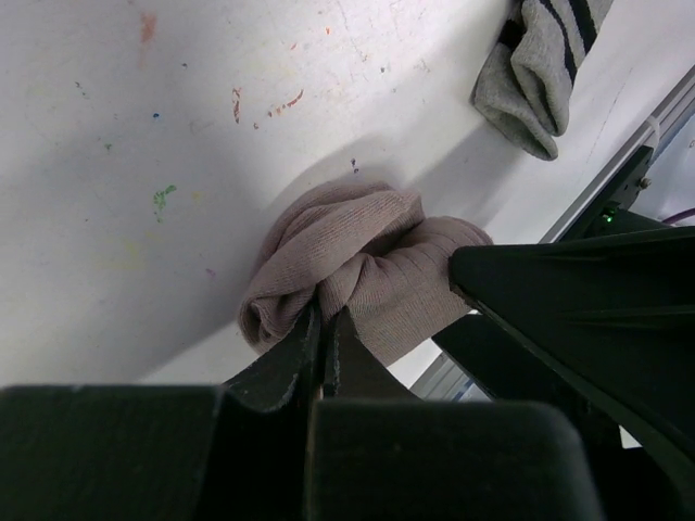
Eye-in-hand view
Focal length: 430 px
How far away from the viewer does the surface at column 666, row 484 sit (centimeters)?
14.8 centimeters
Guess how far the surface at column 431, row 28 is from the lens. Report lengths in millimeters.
148 millimeters
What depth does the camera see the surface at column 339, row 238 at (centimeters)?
13.5 centimeters
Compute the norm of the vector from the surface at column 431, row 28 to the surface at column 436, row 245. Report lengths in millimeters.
76 millimeters
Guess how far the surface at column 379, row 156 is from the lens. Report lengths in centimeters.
16.0 centimeters
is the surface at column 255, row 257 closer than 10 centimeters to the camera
no
